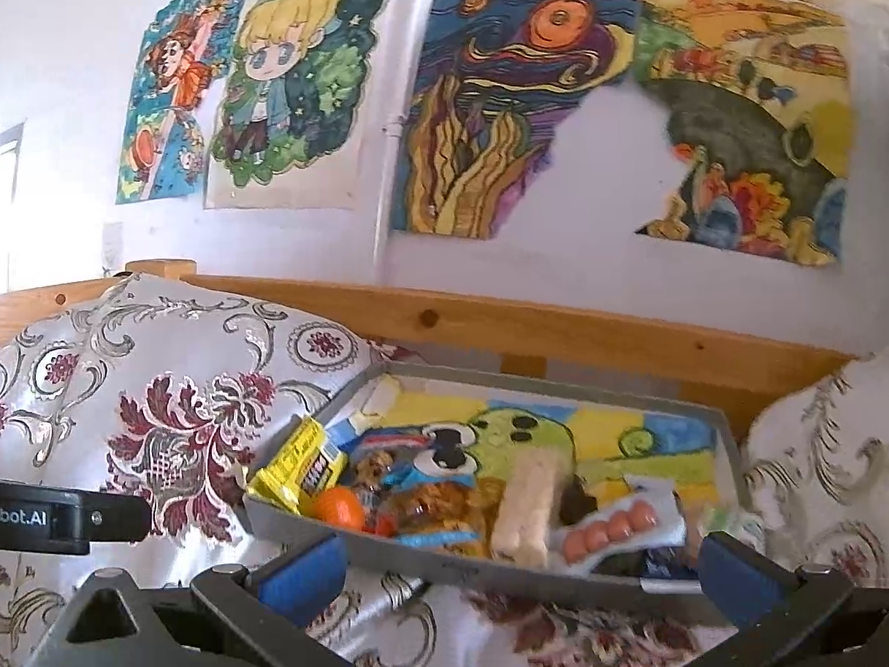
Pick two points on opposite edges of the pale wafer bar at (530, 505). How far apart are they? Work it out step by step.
Real size ≈ 4.0 cm
Endpoints: (502, 499), (558, 512)
Size in pixels = √((558 − 502)² + (512 − 499)²) = 57 px
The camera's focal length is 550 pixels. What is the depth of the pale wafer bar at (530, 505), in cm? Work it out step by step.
Distance from the camera = focal length × real size ÷ size in pixels = 550 × 4.0 ÷ 57 = 38.6 cm
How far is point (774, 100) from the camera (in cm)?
50.0
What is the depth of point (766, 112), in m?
0.507
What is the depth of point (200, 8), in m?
0.589
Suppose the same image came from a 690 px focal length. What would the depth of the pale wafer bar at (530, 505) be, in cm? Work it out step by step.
Distance from the camera = focal length × real size ÷ size in pixels = 690 × 4.0 ÷ 57 = 48.4 cm
